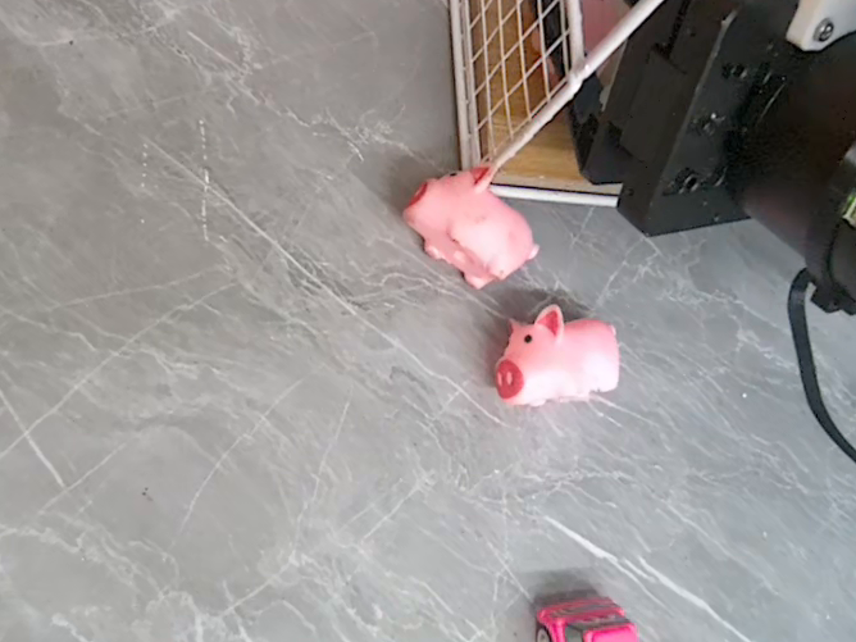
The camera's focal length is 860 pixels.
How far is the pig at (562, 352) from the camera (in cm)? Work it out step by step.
True size ~ 4.3 cm
Endpoints: (499, 362), (616, 344)
Apparent size = sqrt((616 - 499)**2 + (362 - 344)**2) = 118 px
Distance from the camera = focal length * true size / apparent size = 860 * 4.3 / 118 = 31.3 cm
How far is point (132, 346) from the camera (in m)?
0.278
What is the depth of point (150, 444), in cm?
27.4
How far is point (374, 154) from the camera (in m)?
0.320
